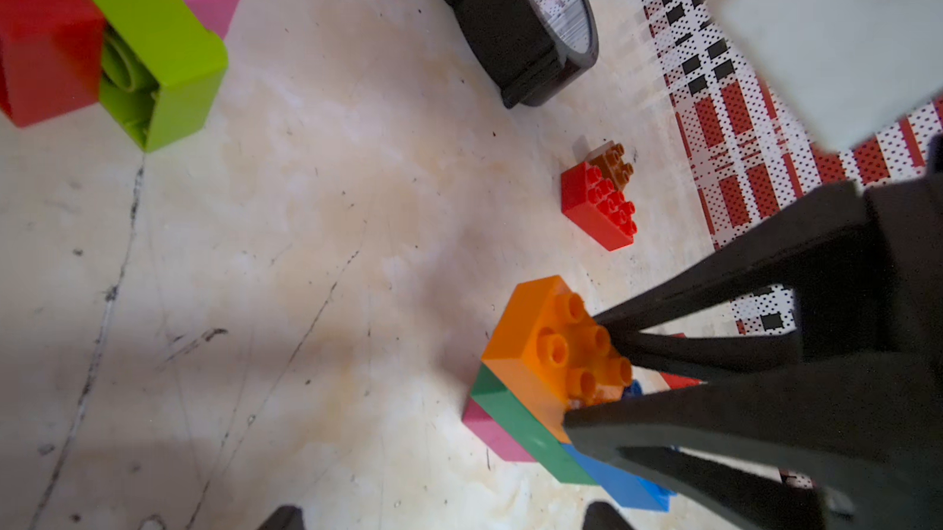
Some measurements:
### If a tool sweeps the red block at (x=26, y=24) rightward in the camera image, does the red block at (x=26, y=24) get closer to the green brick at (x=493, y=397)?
Yes.

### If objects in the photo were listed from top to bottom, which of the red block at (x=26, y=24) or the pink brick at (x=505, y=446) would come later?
The pink brick.

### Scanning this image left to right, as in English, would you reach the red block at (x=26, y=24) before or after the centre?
Before.

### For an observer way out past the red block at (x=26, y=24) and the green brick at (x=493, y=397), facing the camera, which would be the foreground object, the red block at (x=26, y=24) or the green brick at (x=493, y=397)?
The green brick.

